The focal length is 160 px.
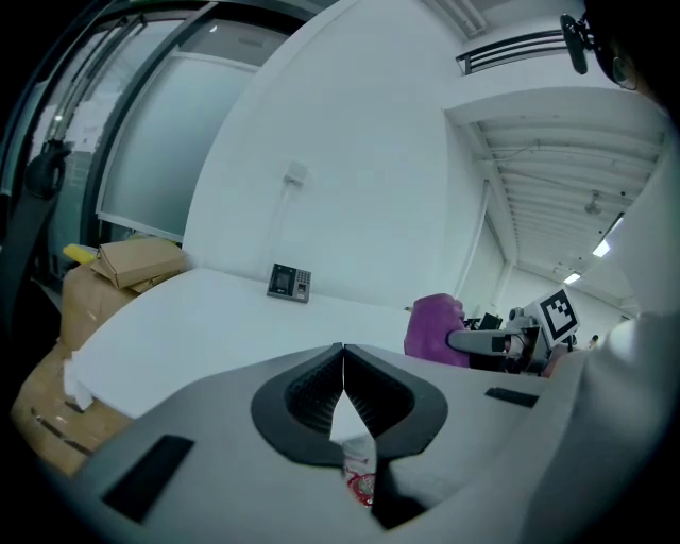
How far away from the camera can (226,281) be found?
55.3cm

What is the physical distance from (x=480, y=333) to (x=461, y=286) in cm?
203.2

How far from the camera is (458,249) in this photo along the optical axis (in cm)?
151.6

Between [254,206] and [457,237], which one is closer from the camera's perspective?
[254,206]

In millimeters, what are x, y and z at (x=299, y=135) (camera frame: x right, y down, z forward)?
(-197, -625, 596)

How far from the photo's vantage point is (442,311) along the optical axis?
0.683 feet

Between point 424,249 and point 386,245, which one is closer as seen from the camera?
point 386,245

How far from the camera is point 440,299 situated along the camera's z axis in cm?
21.7

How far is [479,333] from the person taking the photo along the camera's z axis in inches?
6.46

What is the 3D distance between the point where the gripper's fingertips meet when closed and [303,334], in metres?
0.363

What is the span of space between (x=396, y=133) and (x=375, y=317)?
111.1 centimetres

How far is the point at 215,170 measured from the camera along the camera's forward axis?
0.488 metres

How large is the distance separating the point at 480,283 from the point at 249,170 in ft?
13.075

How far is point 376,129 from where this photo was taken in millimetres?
738

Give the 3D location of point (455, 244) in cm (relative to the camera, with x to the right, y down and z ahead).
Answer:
(117.8, -27.1, 145.6)

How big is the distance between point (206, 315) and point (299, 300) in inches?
12.85

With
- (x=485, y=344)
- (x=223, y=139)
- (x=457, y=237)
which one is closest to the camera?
(x=485, y=344)

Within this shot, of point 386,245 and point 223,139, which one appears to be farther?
point 386,245

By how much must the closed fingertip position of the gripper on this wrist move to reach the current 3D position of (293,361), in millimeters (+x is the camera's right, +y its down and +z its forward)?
(-33, -6, -35)

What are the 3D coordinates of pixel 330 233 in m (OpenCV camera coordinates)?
(-0.057, -0.195, 0.813)

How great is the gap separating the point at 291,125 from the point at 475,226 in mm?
2173

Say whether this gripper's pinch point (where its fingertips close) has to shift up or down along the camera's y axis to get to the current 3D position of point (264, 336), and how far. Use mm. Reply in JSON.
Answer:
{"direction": "down", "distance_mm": 108}

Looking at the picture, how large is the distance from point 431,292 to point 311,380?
5.486 feet

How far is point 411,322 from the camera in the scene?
0.225 m

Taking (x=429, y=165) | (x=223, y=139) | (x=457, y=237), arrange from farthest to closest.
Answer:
1. (x=457, y=237)
2. (x=429, y=165)
3. (x=223, y=139)

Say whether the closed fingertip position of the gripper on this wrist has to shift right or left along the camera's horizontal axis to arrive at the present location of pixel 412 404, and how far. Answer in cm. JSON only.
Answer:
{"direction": "right", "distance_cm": 1.8}

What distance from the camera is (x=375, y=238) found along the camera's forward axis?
95.2 cm
